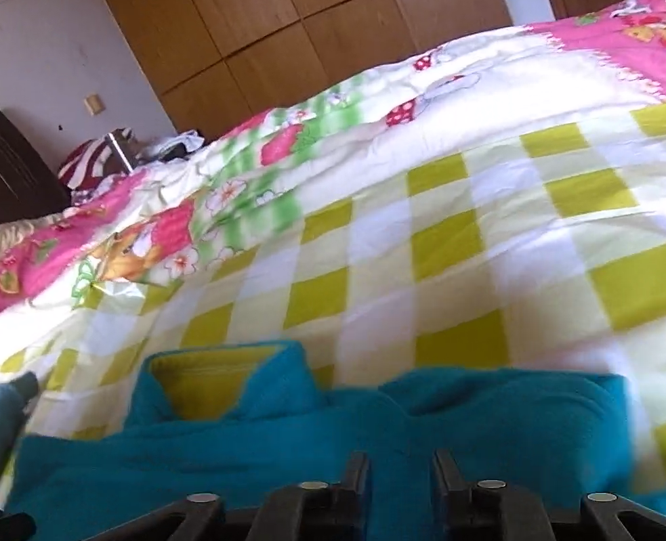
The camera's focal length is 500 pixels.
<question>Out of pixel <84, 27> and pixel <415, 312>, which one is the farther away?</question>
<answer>Pixel <84, 27>.</answer>
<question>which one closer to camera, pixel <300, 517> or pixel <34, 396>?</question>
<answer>Pixel <300, 517>.</answer>
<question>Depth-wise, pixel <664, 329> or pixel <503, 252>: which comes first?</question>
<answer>Pixel <664, 329>.</answer>
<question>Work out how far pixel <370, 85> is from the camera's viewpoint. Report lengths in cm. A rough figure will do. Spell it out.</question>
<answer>Ninety-seven centimetres.</answer>
